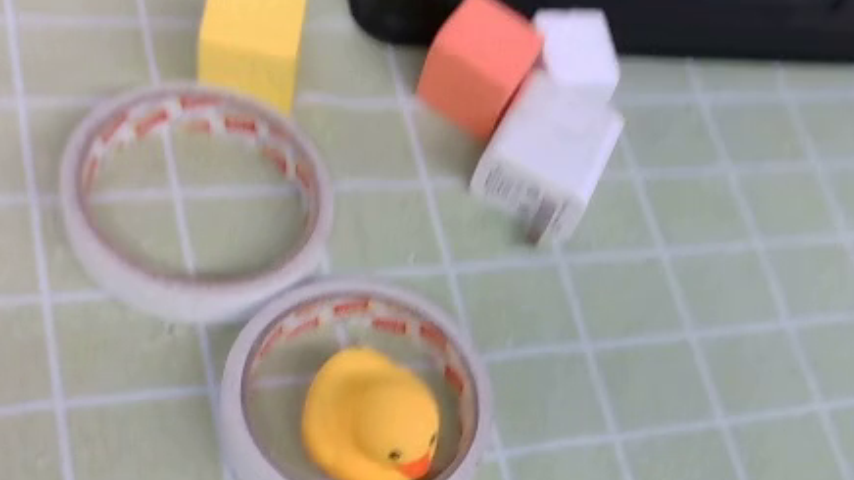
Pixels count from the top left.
(1) To push the yellow cube near (255, 16) closer to the small white block near (541, 163), which way in the camera image should the gripper shove it, left or right?
Solution: Right.
(2) Suppose the tape roll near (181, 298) is moved to where the yellow duck now sits. Which way does it go in the image, left or right?
Solution: Right.
(3) Which of the yellow cube near (255, 16) or the tape roll would leave more free room in a box after being packed?
Solution: The yellow cube.
(4) If a spotlight crossed the photo starting at the left edge, would it light the tape roll after or before lighting the centre?
Solution: Before.
(5) Passing an item from the spot of the small white block near (541, 163) to the spot of the yellow duck, which image direction does it move: left or right?
Solution: Left.
(6) To start with the leftmost of the two items in the image, which should the arm pick up, the orange cube near (486, 49) or the yellow cube near (255, 16)?
Solution: The yellow cube.
